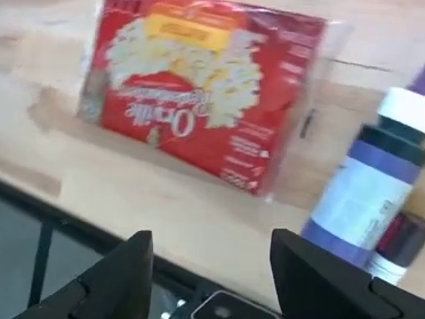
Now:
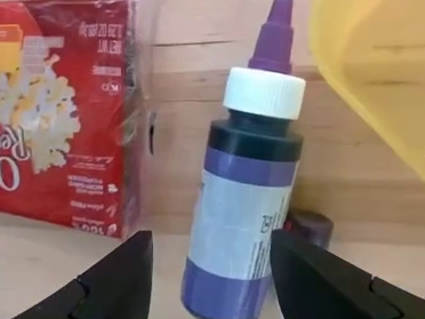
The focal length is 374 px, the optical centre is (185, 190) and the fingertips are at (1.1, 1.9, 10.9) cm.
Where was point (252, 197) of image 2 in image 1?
[381, 185]
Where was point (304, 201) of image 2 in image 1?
[413, 207]
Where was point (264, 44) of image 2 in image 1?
[424, 76]
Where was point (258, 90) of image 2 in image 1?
[411, 108]
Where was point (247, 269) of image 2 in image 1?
[359, 237]
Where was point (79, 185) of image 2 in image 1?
[238, 145]
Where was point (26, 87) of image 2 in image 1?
[224, 64]
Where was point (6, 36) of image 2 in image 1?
[221, 24]
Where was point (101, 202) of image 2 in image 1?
[251, 162]
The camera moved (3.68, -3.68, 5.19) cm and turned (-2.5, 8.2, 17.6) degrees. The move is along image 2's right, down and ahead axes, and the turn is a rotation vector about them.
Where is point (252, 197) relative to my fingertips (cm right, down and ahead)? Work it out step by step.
In image 1: (381, 185)
Lens distortion: small
Without the rotation = (381, 185) rotated by (2.5, -8.2, -17.6) degrees = (306, 122)
Disparity in y = 122 - 197 = -75 px
Pixels from centre = 122 - 190 = -68 px
Depth = (focal length × move down - pixels from centre × move ahead) / disparity = (374 × (-3.68) - (-68) × 5.19) / (-75) = (-1376.32 - (-352.92)) / (-75) = -1023.4 / (-75) = 13.6 cm
Right of the camera = (x - centre x) × depth / focal length = (252 - 185) × 13.6 / 374 = 2.4 cm
Down from the camera = (y - centre y) × depth / focal length = (197 - 190) × 13.6 / 374 = 0.3 cm
Offset = (right, down, depth) - fingertips = (2.4, 0.3, 13.6) - (1.1, 1.9, 10.9) = (1.3, -1.6, 2.7) cm
If I closed now, would that point be between the fingertips? no
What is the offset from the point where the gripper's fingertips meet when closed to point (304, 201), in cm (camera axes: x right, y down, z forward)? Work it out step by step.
In image 1: (413, 207)
Lens distortion: small
Without the rotation = (413, 207) rotated by (2.5, -8.2, -17.6) degrees = (339, 133)
Disparity in y = 133 - 201 = -68 px
Pixels from centre = 133 - 190 = -57 px
Depth = (focal length × move down - pixels from centre × move ahead) / disparity = (374 × (-3.68) - (-57) × 5.19) / (-68) = (-1376.32 - (-295.83)) / (-68) = -1080.49 / (-68) = 15.9 cm
Right of the camera = (x - centre x) × depth / focal length = (304 - 185) × 15.9 / 374 = 5.1 cm
Down from the camera = (y - centre y) × depth / focal length = (201 - 190) × 15.9 / 374 = 0.5 cm
Offset = (right, down, depth) - fingertips = (5.1, 0.5, 15.9) - (1.1, 1.9, 10.9) = (4.0, -1.4, 5.0) cm
If I closed now, would that point be between the fingertips? no
